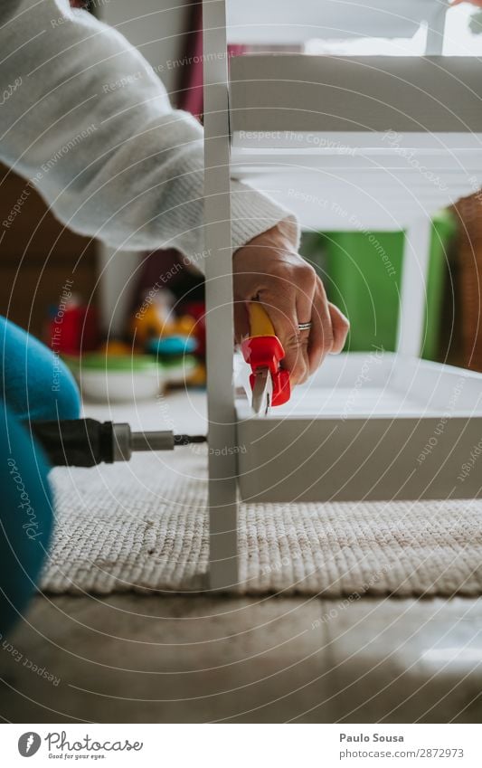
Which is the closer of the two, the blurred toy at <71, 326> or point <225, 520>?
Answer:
That's point <225, 520>.
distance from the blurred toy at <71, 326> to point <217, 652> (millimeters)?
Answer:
Just about 1063 millimeters.
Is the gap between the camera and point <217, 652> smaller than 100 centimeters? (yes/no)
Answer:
Yes
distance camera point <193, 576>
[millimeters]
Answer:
522 millimeters from the camera.
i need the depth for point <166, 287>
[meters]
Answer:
Point <166, 287> sits about 1.577 meters away.
